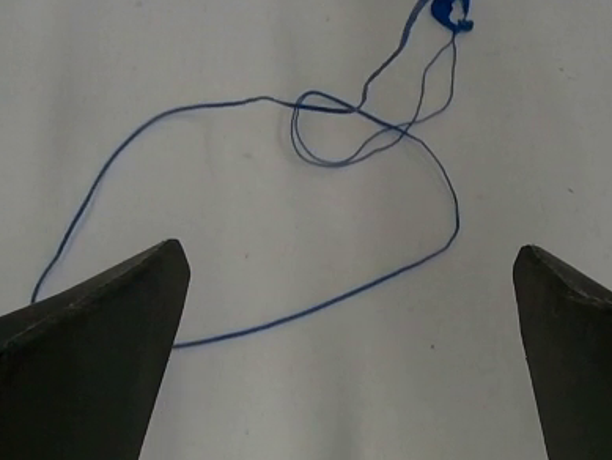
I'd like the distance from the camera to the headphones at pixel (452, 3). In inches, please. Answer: 17.3
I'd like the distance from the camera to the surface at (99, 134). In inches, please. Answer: 15.5
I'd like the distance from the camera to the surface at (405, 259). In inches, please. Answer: 14.5
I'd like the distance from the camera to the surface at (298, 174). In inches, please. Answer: 15.2
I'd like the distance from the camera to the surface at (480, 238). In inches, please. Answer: 14.7
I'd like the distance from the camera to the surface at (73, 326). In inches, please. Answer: 3.9
